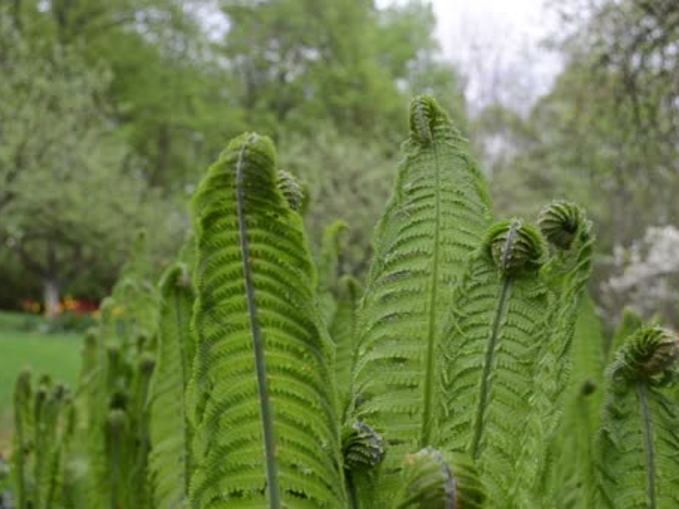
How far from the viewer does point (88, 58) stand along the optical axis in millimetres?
27559

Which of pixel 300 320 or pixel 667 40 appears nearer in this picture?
pixel 300 320

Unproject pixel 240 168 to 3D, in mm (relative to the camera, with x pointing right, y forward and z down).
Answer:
(-62, 497, -54)

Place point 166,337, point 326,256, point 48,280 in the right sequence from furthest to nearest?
point 48,280 → point 326,256 → point 166,337

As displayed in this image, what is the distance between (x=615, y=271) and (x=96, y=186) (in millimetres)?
15989

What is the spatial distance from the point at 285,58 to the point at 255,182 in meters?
30.7

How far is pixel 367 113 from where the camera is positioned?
95.7 ft

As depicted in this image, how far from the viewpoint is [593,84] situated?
9.01 m

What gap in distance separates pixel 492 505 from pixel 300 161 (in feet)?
71.2

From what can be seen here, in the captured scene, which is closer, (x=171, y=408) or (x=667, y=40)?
(x=171, y=408)

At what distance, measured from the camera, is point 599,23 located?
9.16 meters

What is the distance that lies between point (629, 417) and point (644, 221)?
2673cm

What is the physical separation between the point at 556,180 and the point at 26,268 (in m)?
20.7

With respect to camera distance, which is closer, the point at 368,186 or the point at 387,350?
the point at 387,350

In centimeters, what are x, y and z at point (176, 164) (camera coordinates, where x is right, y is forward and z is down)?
(-631, 3068, -348)

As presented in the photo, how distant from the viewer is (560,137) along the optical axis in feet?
74.9

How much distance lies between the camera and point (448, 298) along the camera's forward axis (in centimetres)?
75

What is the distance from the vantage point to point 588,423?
3.83 feet

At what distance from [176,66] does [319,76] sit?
5.22m

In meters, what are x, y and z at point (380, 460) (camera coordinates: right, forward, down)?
(0.03, 0.59, 0.15)

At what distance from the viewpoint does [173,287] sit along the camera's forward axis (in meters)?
1.03

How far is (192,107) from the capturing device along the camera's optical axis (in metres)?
28.8

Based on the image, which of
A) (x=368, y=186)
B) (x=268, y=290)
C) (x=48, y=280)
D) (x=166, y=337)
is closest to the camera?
(x=268, y=290)
